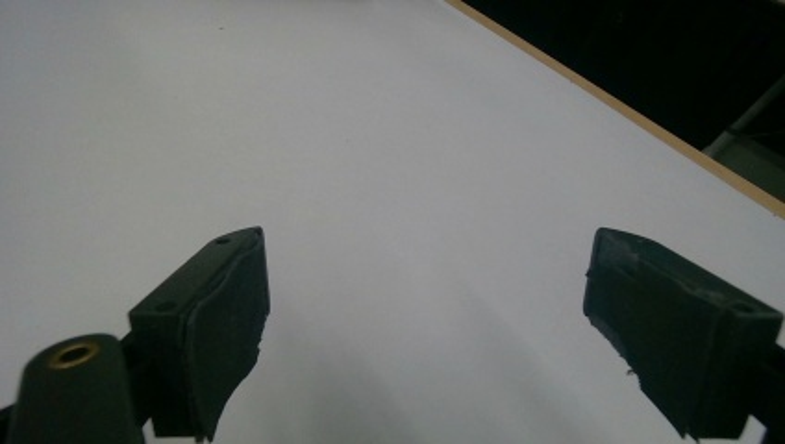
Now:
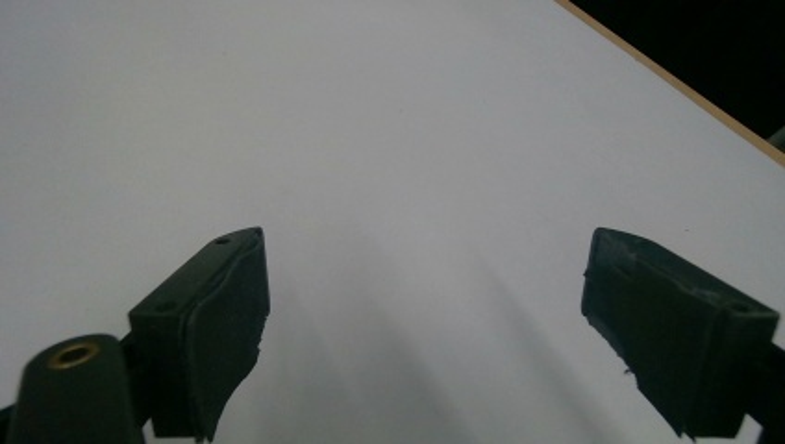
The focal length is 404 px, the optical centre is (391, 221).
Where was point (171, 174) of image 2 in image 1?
[126, 212]
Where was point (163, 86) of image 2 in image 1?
[118, 130]
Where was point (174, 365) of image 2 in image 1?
on the gripper
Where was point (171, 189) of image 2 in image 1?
[126, 226]
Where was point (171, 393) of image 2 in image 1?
on the gripper
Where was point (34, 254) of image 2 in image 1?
out of view
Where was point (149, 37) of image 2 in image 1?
[103, 86]
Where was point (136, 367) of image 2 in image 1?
on the gripper
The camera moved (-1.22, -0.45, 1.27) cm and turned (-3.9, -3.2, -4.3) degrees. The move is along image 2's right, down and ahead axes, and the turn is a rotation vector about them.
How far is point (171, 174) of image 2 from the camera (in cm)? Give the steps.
Match in image 1: (126, 212)
Lens distortion: small
Corrected for the turn = (126, 212) rotated by (3.9, 3.2, 4.3) degrees = (158, 167)
Shift in x = 158 − 171 = -13 px
Pixels from centre = 158 − 391 = -233 px
Depth = (focal length × move right − pixels from centre × move ahead) ÷ shift = (404 × (-1.22) − (-233) × 1.27) ÷ (-13) = (-492.88 − (-295.91)) ÷ (-13) = -196.97 ÷ (-13) = 15.2 cm
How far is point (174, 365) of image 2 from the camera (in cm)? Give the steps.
Match in image 1: it moves with the camera, so can't triangulate
Depth by eye ≈ 5.9 cm
